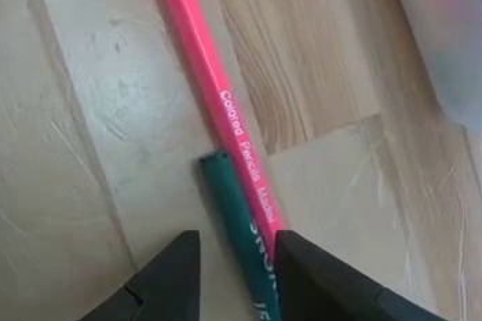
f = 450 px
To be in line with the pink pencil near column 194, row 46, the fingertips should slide 0.01 metres left.
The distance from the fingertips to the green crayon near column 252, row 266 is 0.01 metres.
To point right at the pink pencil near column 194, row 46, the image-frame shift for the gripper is up.
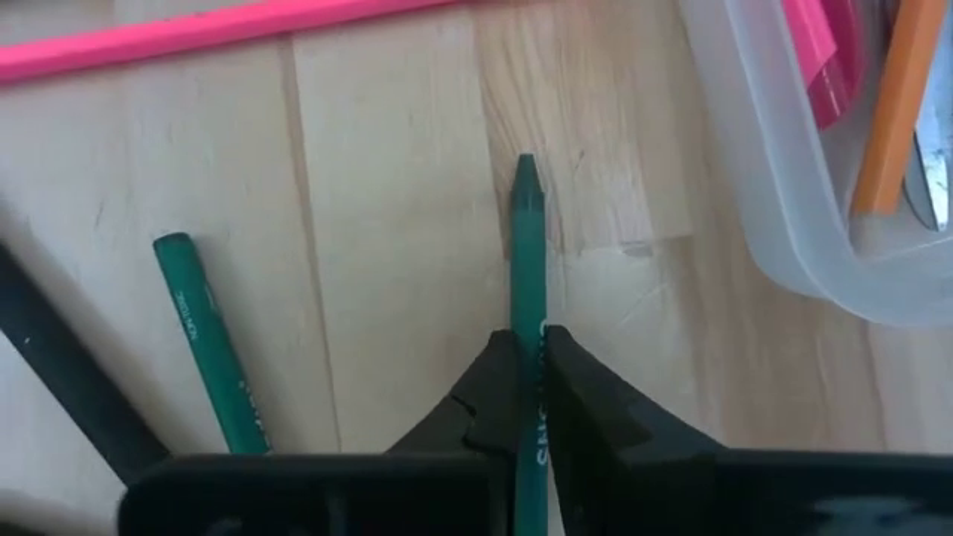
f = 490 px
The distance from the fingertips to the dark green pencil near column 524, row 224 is 0.03 metres.
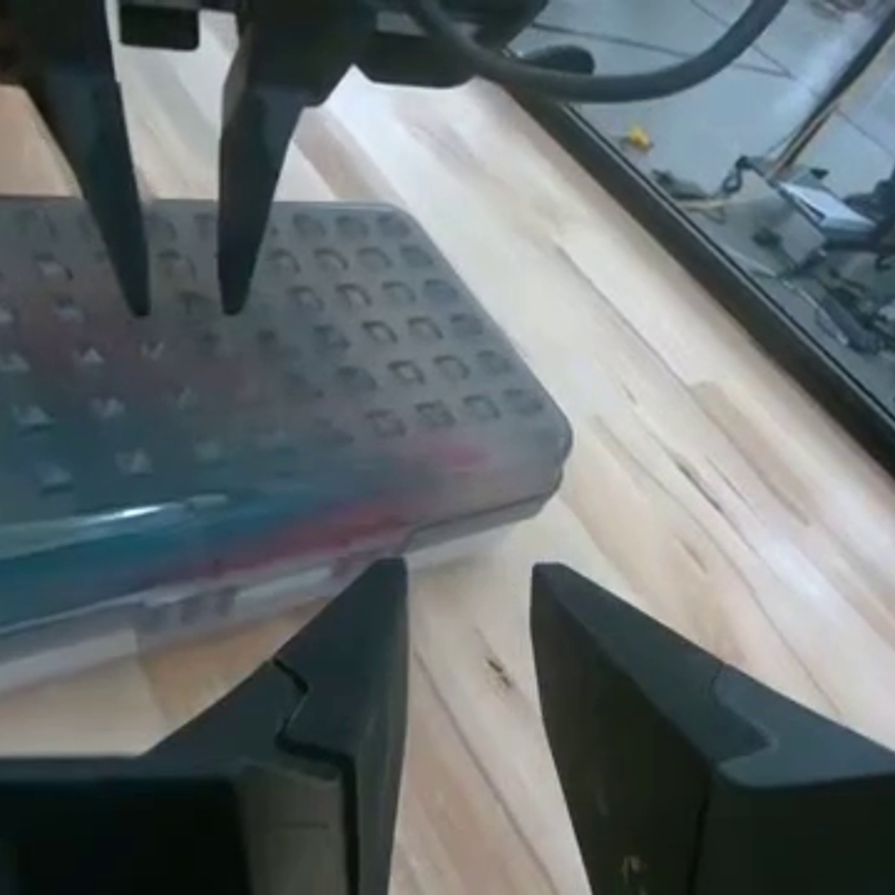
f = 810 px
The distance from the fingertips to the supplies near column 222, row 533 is 0.09 metres.
